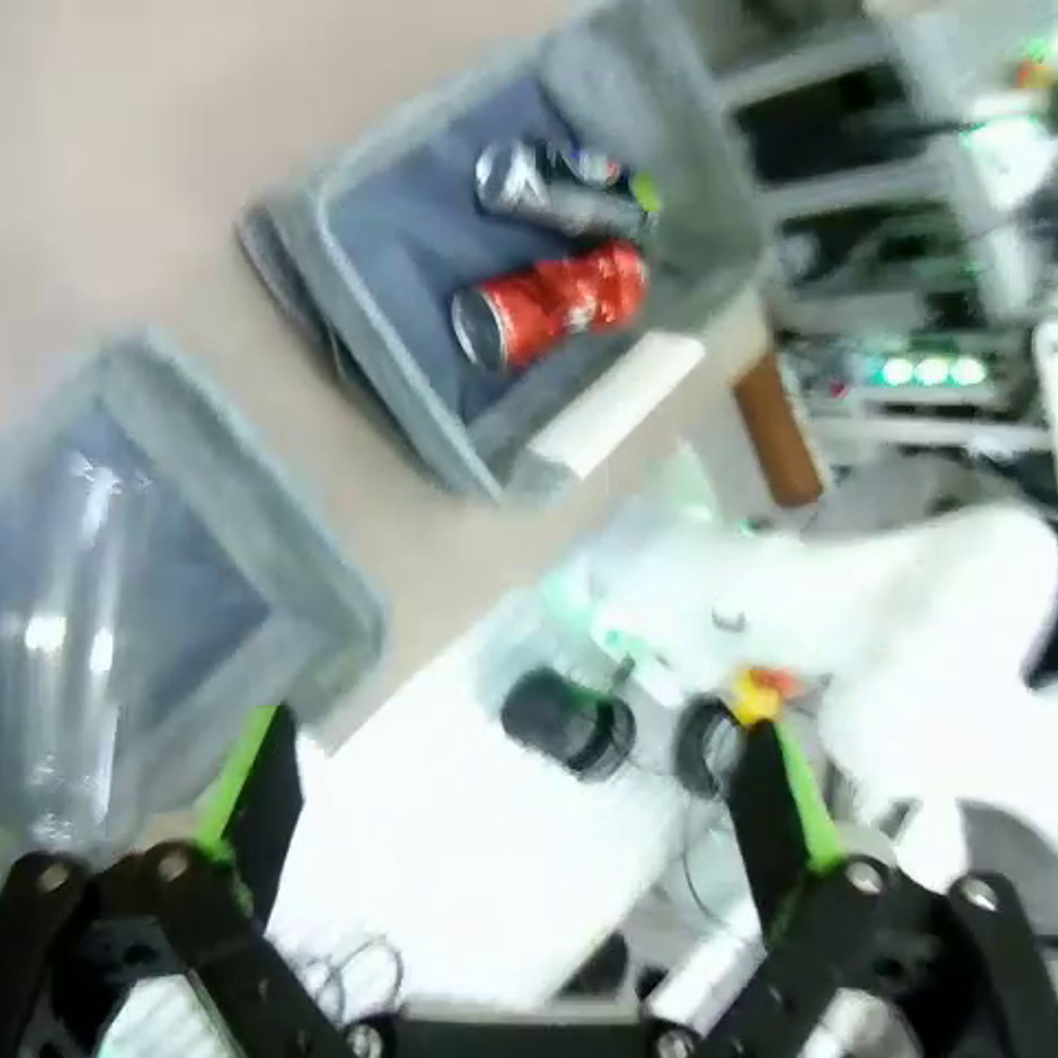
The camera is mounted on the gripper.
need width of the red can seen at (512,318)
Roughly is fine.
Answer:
5 centimetres
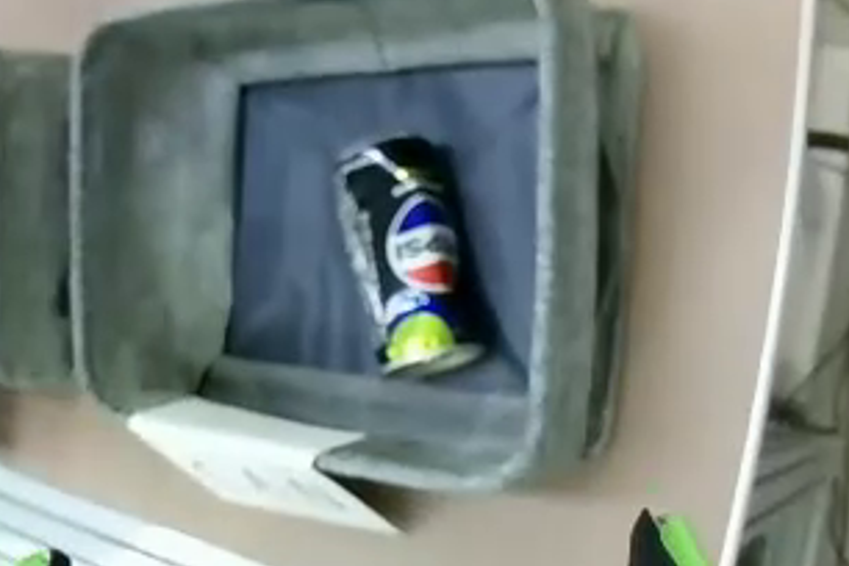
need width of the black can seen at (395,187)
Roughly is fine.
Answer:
5 centimetres
